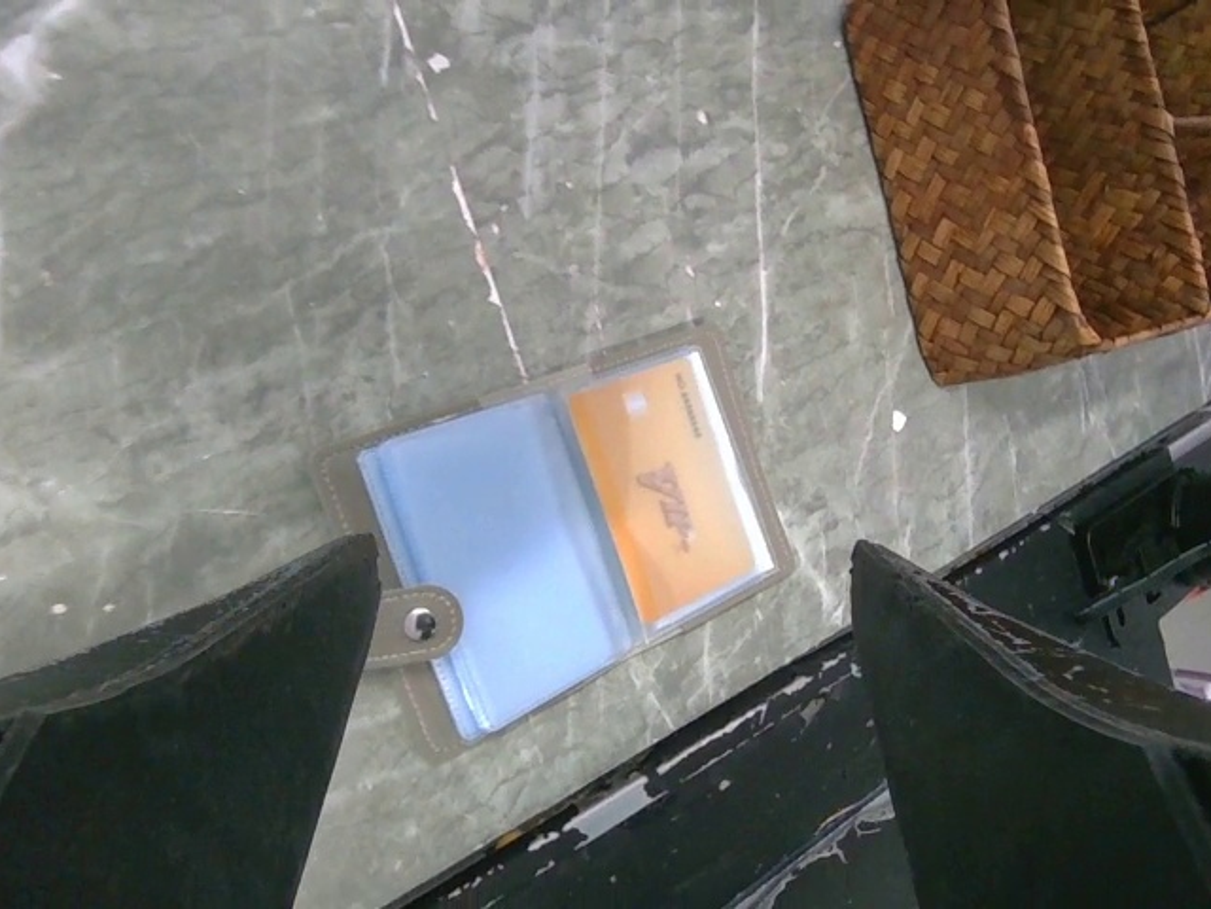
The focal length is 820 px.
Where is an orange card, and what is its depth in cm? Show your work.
Position in the image: (649, 436)
Edges: (629, 373), (706, 597)
Apparent span = √((706 − 629)² + (597 − 373)²) = 237 px
Actual span ≈ 8.7 cm
Distance from the camera = focal length × actual span / apparent span = 820 × 8.7 / 237 = 30.1 cm
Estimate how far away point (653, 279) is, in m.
0.320
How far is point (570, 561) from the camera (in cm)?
27.6
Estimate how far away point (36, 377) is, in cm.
21.7
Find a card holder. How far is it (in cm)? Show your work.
Position in the image: (561, 502)
Edges: (507, 393), (620, 659)
Apparent span = √((620 − 507)² + (659 − 393)²) = 289 px
Actual span ≈ 9.9 cm
Distance from the camera = focal length × actual span / apparent span = 820 × 9.9 / 289 = 28.1 cm
